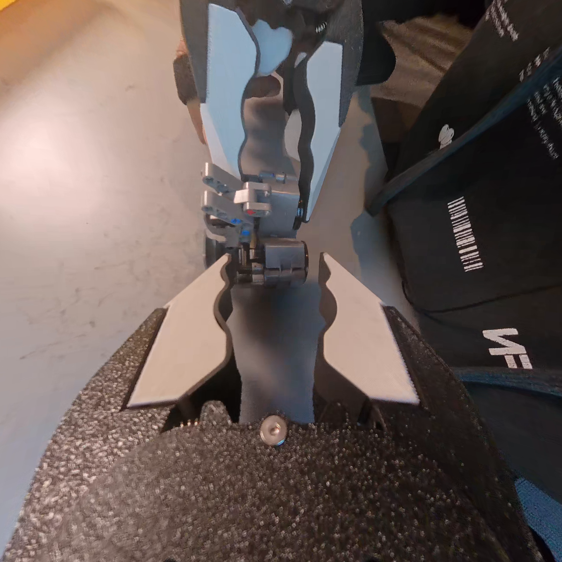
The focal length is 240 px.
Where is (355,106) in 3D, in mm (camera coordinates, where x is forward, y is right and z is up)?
(278, 88, 206)

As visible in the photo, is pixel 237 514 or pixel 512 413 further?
pixel 512 413

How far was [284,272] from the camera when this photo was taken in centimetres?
14.2

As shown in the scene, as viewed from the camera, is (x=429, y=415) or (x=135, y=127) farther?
(x=135, y=127)

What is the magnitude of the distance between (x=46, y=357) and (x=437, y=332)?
0.241 metres

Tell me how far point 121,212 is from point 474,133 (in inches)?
9.33

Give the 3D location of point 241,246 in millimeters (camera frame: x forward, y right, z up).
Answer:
(147, -25, 21)

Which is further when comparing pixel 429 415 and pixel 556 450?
pixel 556 450

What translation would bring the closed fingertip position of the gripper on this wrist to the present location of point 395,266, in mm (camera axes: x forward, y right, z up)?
(68, 107, -1)

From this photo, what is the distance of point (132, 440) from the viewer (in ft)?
0.176

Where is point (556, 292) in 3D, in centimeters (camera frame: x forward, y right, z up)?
(11.5, 13.5, -0.6)

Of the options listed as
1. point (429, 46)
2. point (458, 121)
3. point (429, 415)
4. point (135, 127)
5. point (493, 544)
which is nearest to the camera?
point (493, 544)

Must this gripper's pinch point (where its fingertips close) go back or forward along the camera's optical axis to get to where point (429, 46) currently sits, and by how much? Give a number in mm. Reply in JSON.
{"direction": "forward", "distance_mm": 1802}

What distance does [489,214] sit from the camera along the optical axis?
0.458 feet

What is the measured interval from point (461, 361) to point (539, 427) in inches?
1.87

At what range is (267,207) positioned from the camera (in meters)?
0.124

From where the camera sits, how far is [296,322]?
0.585 feet

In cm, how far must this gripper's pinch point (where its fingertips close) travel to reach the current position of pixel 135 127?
16.9

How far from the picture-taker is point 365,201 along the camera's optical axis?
0.236 m

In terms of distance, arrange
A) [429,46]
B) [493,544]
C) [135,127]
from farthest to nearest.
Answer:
1. [429,46]
2. [135,127]
3. [493,544]

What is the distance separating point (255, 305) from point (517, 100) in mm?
191

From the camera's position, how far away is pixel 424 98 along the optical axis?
1.675m

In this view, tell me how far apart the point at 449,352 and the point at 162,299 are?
19.3cm

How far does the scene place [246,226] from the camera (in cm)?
13.2

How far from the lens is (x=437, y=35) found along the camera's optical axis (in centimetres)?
204.4

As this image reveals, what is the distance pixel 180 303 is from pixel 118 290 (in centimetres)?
8.8

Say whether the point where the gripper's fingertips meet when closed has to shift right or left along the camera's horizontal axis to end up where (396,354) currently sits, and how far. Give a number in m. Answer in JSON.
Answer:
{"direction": "right", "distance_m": 0.037}
